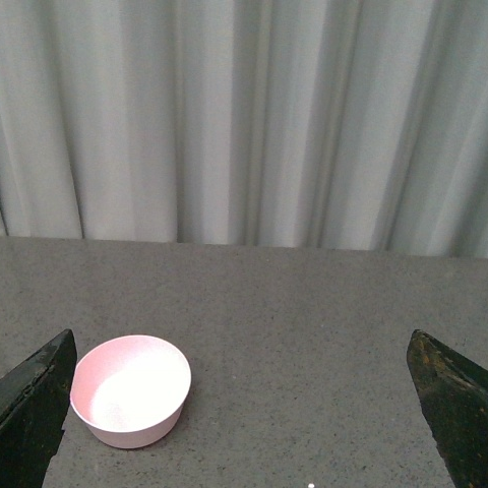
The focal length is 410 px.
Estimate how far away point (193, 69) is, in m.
0.608
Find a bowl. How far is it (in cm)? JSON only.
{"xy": [131, 383], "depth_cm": 45.4}
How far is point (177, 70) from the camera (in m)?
0.614
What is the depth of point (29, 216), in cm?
71.8
